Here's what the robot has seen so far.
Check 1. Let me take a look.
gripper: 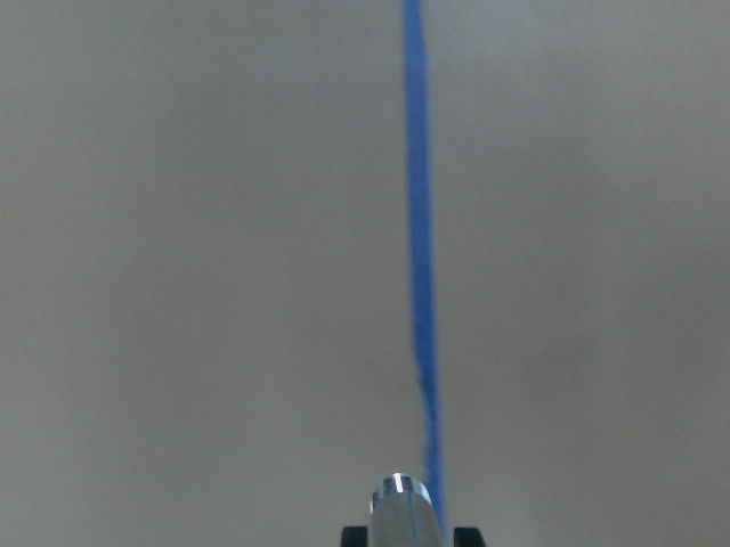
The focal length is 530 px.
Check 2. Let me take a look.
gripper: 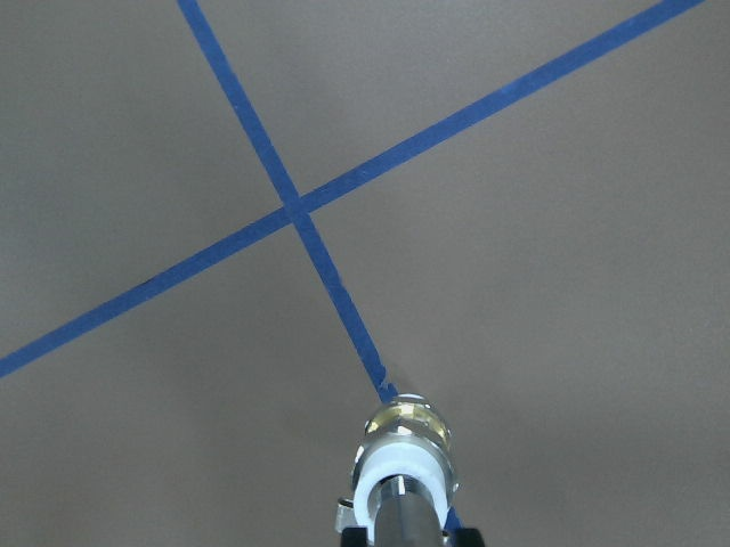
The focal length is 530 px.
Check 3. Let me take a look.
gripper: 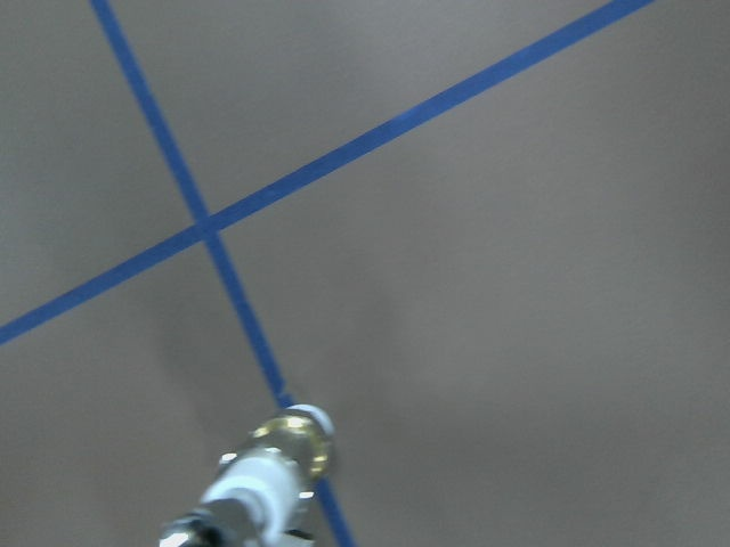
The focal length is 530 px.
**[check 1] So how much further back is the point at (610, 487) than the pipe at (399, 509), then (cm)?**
5.8cm farther.

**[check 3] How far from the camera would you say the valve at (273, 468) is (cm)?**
22.4cm or so.

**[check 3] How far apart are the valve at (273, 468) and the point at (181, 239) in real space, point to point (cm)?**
roughly 14.9cm

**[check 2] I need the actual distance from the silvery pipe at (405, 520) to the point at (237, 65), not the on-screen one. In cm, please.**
Straight line: 24.8cm.

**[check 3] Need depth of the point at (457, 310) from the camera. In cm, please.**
About 28.8cm from the camera.

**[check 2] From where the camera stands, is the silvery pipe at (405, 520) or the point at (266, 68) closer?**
That's the silvery pipe at (405, 520).

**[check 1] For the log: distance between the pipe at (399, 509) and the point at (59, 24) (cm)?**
About 25.9cm, straight-line.

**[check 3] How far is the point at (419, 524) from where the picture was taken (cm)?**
Its depth is about 29.6cm.

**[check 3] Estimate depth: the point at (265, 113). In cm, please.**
29.8cm, roughly.

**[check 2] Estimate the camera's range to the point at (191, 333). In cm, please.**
The camera is 30.1cm from the point at (191, 333).

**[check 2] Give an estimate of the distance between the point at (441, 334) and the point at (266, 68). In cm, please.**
Roughly 17.5cm in a straight line.

